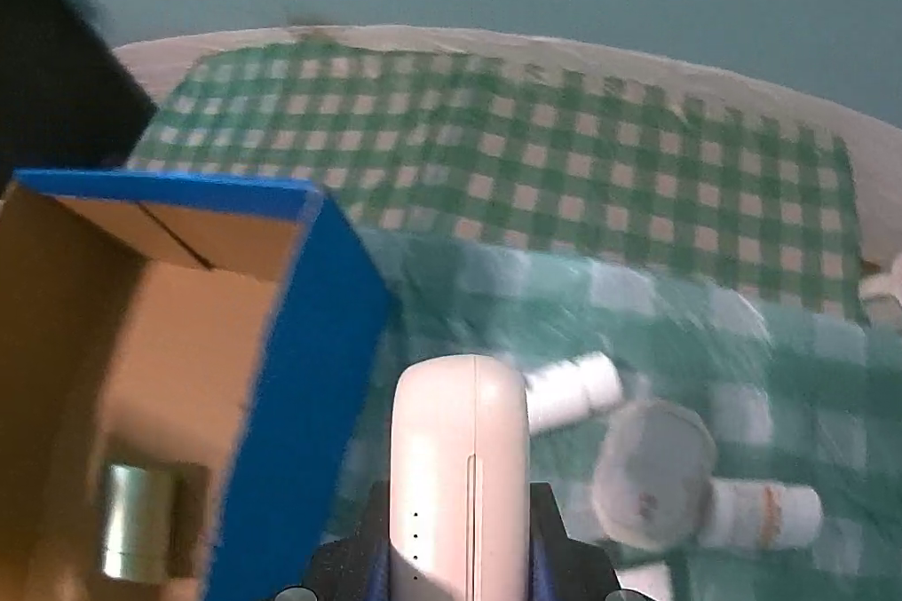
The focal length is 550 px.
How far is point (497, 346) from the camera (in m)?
0.28
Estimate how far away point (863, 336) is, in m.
0.25
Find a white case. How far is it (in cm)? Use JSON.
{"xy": [461, 525], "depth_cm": 9.6}
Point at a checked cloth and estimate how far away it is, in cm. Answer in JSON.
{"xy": [882, 499], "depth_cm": 22.5}
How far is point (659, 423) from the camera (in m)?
0.24
